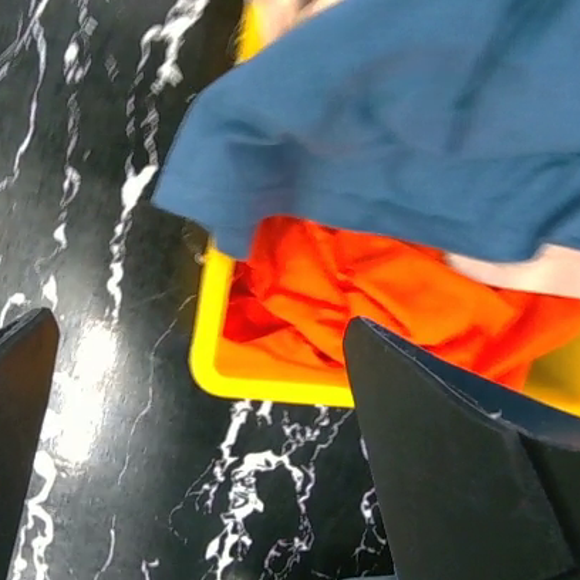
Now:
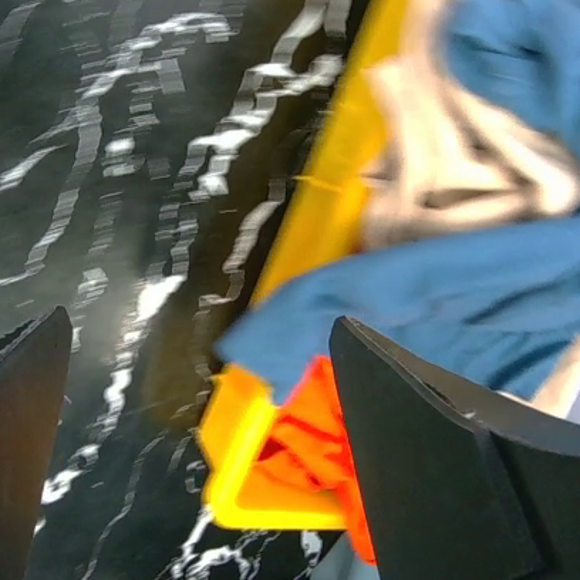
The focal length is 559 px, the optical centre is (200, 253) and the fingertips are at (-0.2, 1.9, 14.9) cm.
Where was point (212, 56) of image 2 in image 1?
out of view
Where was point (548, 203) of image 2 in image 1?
out of view
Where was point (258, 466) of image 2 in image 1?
[258, 344]
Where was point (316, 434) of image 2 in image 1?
[309, 301]
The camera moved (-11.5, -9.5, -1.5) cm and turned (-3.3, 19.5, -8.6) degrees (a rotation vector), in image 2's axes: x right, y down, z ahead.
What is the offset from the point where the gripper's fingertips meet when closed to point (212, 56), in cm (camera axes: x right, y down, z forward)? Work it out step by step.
In image 1: out of view, so can't triangulate
Depth by eye ≈ 29.5 cm
Right of the camera = (x − centre x) × depth ÷ focal length = (212 − 200) × 29.5 ÷ 559 = 0.6 cm
Down from the camera = (y − centre y) × depth ÷ focal length = (56 − 253) × 29.5 ÷ 559 = -10.4 cm
Offset = (right, down, depth) − fingertips = (0.6, -10.4, 29.5) − (-0.2, 1.9, 14.9) = (0.8, -12.3, 14.6) cm
Between the fingers? no
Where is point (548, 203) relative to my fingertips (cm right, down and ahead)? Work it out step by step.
In image 1: out of view, so can't triangulate
Depth by eye ≈ 22.2 cm
Right of the camera ≈ 14.0 cm
Down from the camera ≈ -2.0 cm
Offset = (right, down, depth) − fingertips = (14.0, -2.0, 22.2) − (-0.2, 1.9, 14.9) = (14.2, -3.9, 7.3) cm
Between the fingers? no
